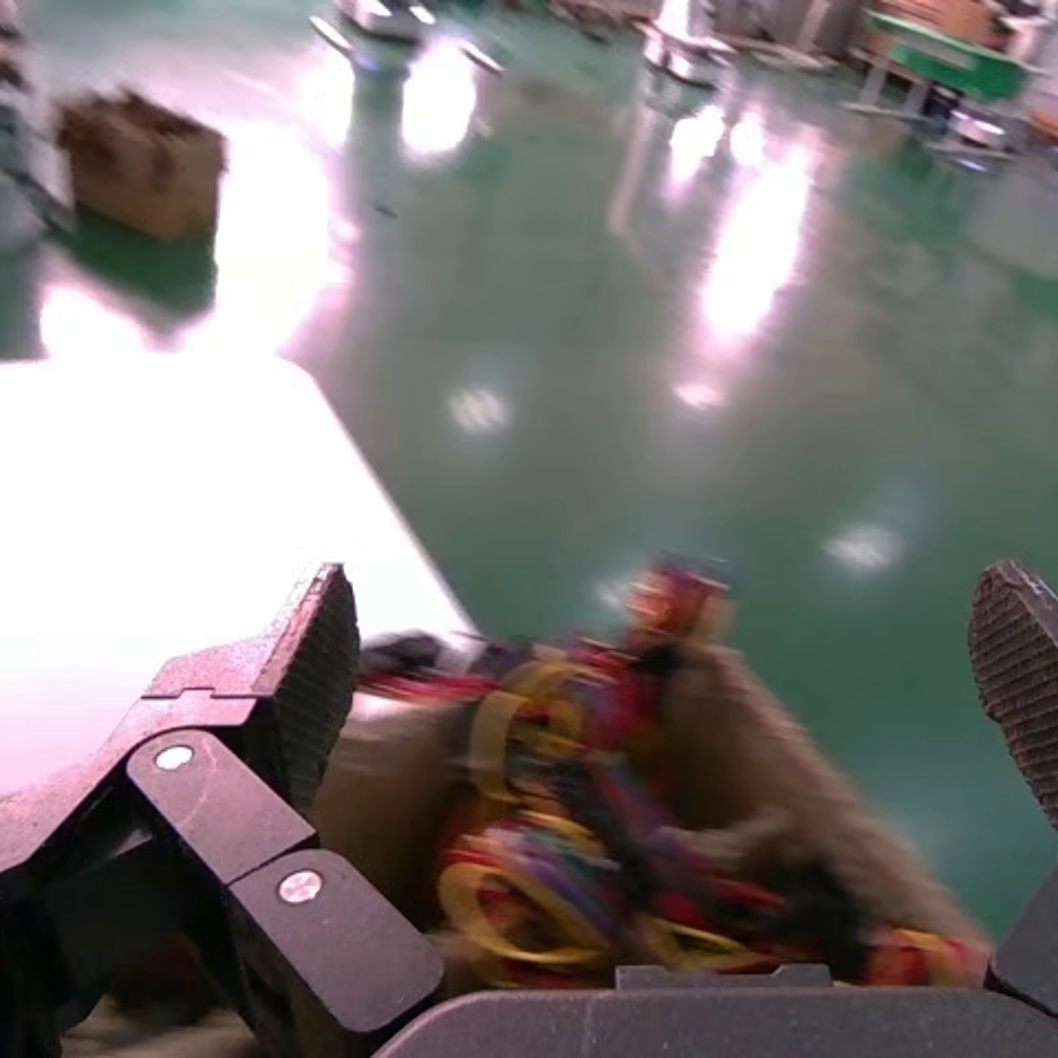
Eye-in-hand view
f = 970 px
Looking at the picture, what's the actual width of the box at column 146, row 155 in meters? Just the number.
0.47
